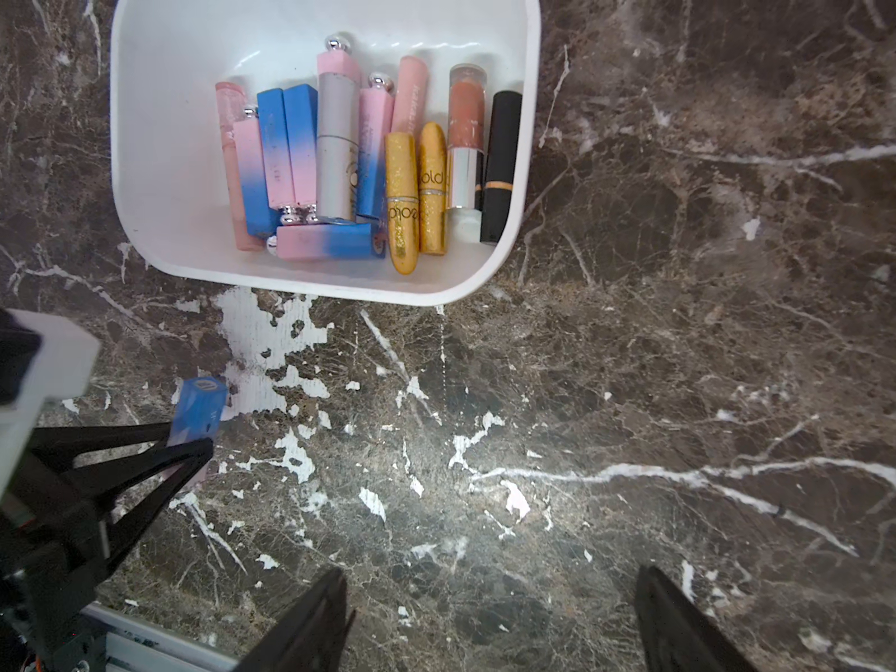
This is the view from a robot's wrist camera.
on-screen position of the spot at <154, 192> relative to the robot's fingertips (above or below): above
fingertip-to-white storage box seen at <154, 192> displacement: 22cm left; 6cm up; 19cm forward
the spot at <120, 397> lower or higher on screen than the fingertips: higher
